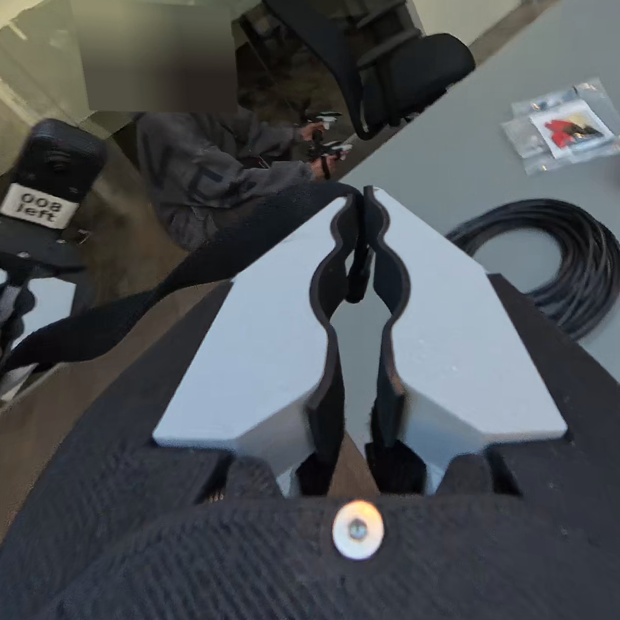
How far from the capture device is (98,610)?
54mm

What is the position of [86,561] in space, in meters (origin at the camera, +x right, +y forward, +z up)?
(-0.025, 0.061, -0.028)

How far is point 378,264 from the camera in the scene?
0.342ft

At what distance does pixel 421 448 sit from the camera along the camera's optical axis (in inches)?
2.97

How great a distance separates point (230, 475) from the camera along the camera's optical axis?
2.61 inches

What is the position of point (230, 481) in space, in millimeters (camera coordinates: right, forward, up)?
(-10, 66, -22)

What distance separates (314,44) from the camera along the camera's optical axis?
1358mm

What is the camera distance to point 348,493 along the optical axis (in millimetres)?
423

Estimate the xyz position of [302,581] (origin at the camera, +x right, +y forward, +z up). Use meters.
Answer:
(0.000, 0.053, -0.028)

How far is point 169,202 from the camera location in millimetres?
1535

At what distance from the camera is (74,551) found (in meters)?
0.06

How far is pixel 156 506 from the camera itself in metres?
0.07
